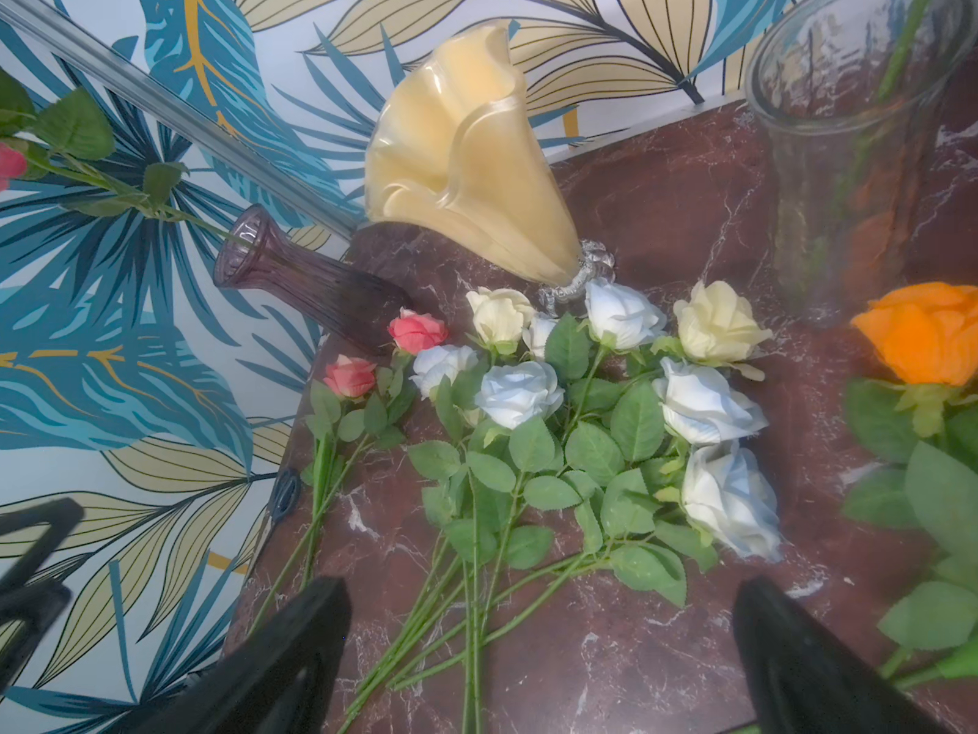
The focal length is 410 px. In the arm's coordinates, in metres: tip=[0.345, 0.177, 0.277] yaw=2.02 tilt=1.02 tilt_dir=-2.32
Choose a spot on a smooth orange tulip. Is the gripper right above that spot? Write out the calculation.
Smooth orange tulip: pixel (933, 327)
Spot straight below the gripper: (727, 586)
Error right in the picture ≈ 0.145 m
Error up in the picture ≈ 0.128 m
Picture right, in the arm's axes = (cos(yaw), sin(yaw)) = (cos(2.02), sin(2.02)) = (-0.434, 0.901)
Picture up, in the arm's axes = (-sin(yaw), cos(yaw)) = (-0.901, -0.434)
Move = error right * picture right + error up * picture up = 0.145 * (-0.434, 0.901) + 0.128 * (-0.901, -0.434) = (-0.178, 0.075) m
Target = tip + move = (0.345, 0.177) + (-0.178, 0.075) = (0.167, 0.252) m
Length of the move = sqrt((-0.178)^2 + 0.075^2) = 0.193 m
Lined up (within 0.02 m)? 0.193 >= 0.02, so no
